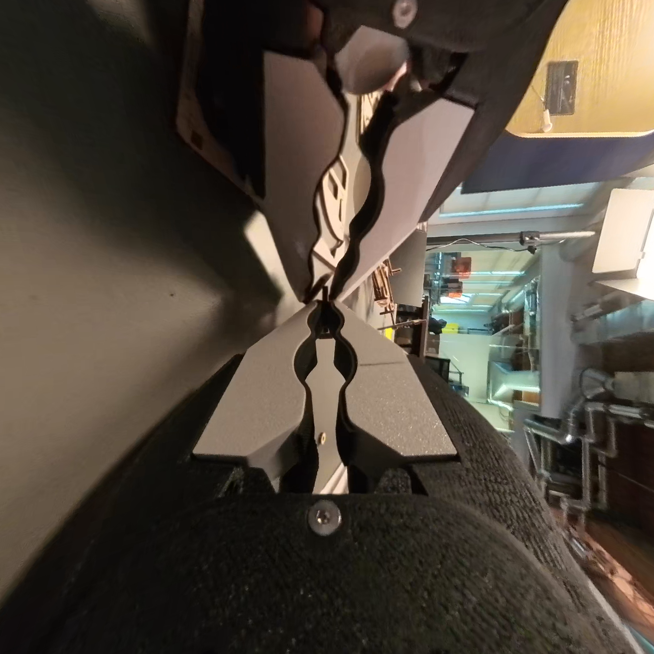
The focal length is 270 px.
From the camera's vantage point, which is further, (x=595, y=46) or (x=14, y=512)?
(x=595, y=46)

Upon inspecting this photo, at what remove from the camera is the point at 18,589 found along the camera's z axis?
5.9 centimetres

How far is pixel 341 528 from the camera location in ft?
0.161

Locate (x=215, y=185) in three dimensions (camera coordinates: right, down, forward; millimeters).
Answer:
(-42, -53, 104)

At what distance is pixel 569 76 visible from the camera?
37.6 cm

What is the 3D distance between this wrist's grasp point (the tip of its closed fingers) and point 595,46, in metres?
0.560

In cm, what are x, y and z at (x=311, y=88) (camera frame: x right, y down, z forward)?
(-0.5, -6.9, 8.0)

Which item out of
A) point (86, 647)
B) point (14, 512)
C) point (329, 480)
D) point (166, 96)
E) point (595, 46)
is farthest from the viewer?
point (595, 46)

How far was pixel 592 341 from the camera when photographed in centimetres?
363.5

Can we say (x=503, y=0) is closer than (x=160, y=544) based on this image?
No

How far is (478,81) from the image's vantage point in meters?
0.082

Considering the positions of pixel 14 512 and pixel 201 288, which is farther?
pixel 201 288

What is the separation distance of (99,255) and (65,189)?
0.049 feet

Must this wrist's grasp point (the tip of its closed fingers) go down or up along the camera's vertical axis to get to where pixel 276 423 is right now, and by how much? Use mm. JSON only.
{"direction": "down", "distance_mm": 39}

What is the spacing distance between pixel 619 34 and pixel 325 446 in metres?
0.645

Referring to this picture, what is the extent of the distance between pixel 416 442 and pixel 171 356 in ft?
0.260

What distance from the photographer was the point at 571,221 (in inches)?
172.83

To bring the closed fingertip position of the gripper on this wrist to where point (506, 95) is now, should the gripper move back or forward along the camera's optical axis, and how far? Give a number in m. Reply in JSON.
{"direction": "back", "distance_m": 0.068}

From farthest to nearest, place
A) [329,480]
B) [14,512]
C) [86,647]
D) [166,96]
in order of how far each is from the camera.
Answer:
[329,480]
[166,96]
[14,512]
[86,647]

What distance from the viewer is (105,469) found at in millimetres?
74

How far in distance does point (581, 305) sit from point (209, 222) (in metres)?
5.741

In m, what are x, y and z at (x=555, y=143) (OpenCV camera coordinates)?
(1.318, -1.059, 1.581)

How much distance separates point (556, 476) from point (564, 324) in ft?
7.637

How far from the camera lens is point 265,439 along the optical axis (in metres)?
0.068

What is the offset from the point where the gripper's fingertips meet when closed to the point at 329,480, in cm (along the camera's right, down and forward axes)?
(0.3, 15.5, 10.0)

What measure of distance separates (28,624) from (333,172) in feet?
0.811

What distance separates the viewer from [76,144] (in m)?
0.064
